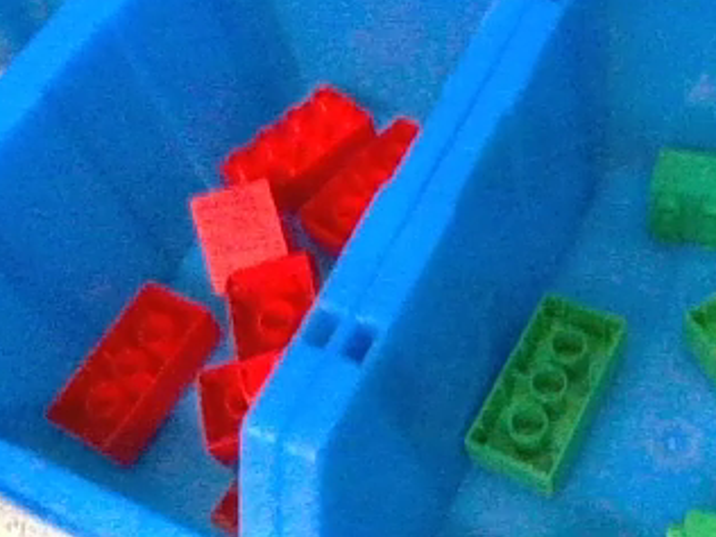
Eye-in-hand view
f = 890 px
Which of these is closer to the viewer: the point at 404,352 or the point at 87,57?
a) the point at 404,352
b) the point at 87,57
a)
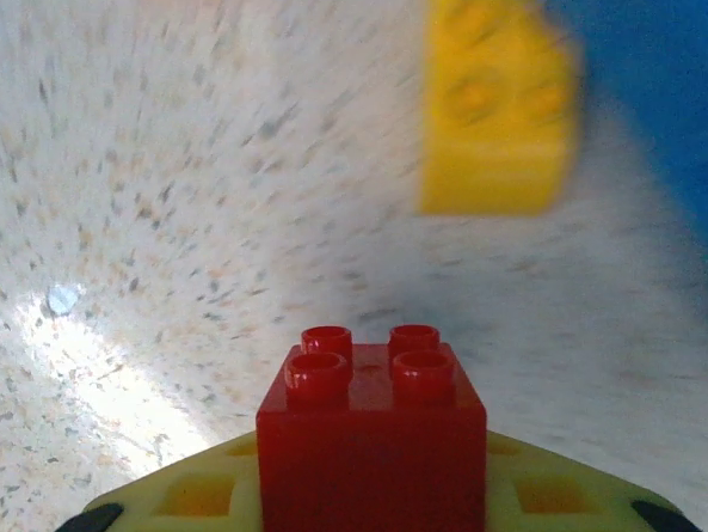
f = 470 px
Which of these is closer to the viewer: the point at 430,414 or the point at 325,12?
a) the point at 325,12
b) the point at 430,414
b)
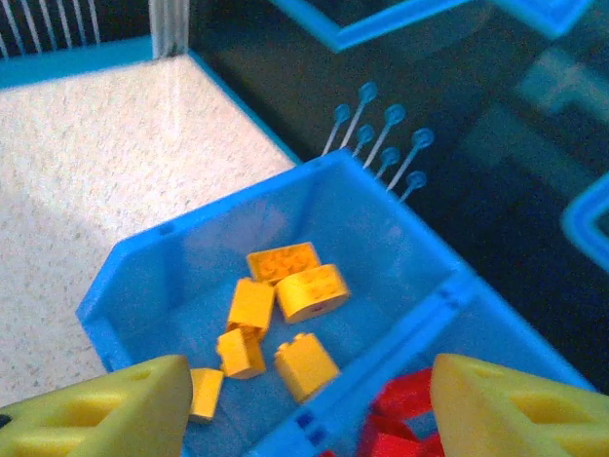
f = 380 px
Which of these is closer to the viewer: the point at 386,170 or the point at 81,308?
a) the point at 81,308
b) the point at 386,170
a)
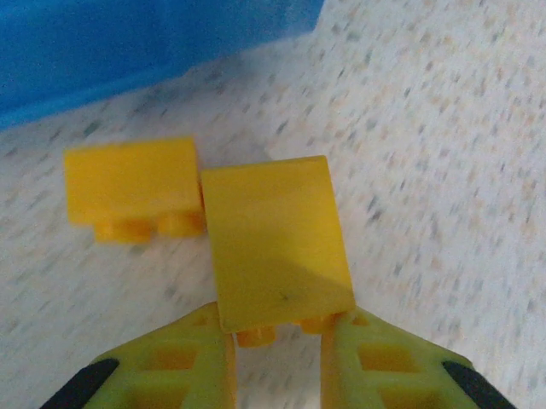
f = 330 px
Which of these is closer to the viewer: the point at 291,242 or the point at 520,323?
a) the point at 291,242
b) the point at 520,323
a)
